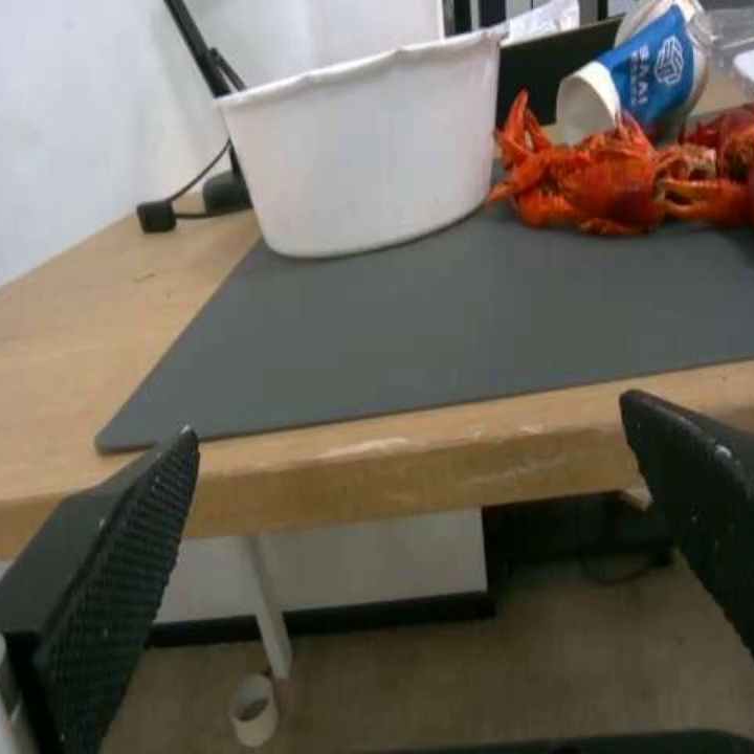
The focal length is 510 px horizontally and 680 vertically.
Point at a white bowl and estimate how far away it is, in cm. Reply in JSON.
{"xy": [364, 153], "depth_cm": 31.2}
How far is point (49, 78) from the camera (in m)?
0.77
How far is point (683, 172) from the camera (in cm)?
27.2
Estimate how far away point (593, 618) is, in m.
1.03
